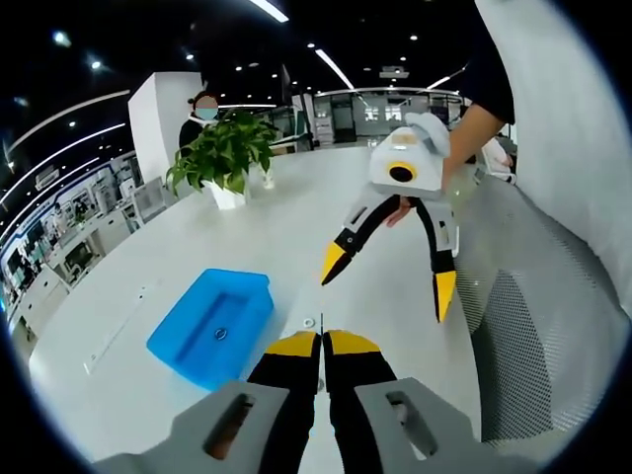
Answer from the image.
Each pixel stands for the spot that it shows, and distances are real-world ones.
range the spot at pixel <439, 270> to the spot at pixel <153, 139>: 3.52 metres
sensor-to-spot at pixel <322, 60> distance: 3.36 metres
nearer item, the spot at pixel <153, 139> vs the spot at pixel <487, 166>: The spot at pixel <487, 166>
